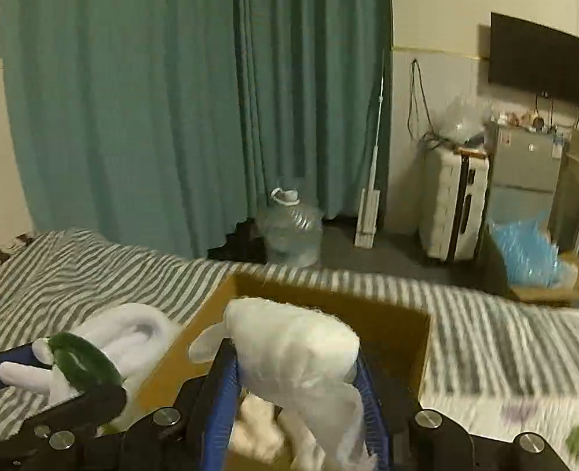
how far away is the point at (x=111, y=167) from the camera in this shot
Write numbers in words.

one hundred fifteen centimetres

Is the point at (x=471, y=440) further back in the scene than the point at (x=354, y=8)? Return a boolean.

false

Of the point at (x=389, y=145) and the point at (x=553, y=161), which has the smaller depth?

the point at (x=553, y=161)

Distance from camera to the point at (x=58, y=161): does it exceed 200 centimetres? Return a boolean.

false

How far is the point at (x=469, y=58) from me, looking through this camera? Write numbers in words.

one hundred sixty-five centimetres

